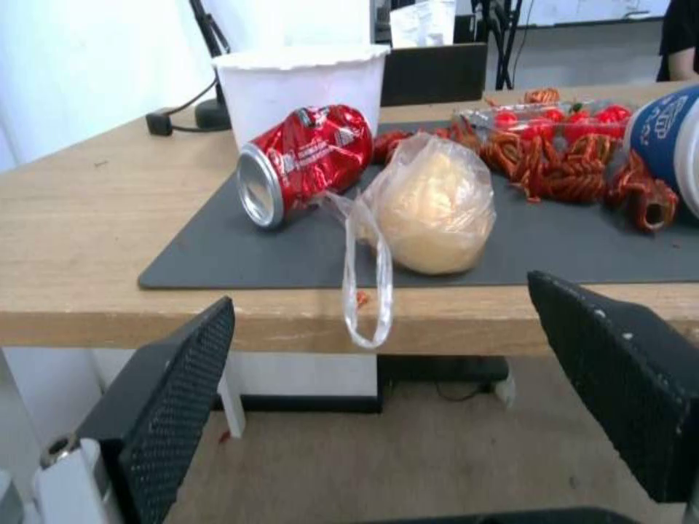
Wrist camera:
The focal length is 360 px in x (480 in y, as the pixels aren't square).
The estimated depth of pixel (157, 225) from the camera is 33 cm.
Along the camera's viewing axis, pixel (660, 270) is 22 cm out.
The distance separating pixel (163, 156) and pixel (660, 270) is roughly 57 cm.
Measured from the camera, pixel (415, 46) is 70 cm away.
